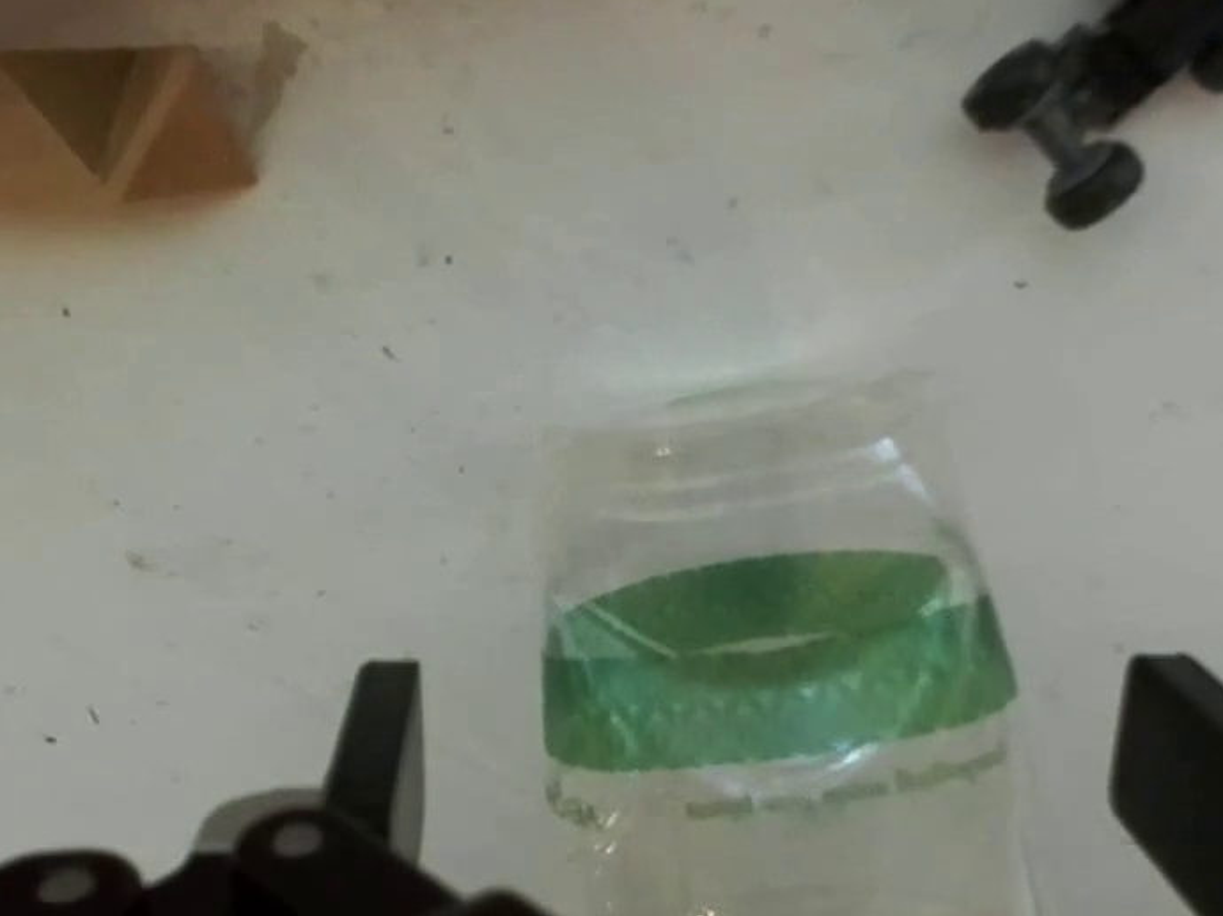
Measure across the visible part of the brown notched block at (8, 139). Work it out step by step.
True size: about 2.1 cm
Edges: (5, 52), (11, 207)
Size in the image = sqrt((11 - 5)^2 + (207 - 52)^2) = 155 px
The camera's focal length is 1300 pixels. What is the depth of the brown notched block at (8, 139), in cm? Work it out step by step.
Distance from the camera = focal length * true size / size in the image = 1300 * 2.1 / 155 = 17.6 cm
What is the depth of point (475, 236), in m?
0.20
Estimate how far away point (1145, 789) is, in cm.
15.2
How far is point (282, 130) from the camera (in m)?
0.20
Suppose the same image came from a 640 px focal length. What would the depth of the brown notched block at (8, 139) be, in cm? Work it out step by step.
Distance from the camera = focal length * true size / size in the image = 640 * 2.1 / 155 = 8.7 cm
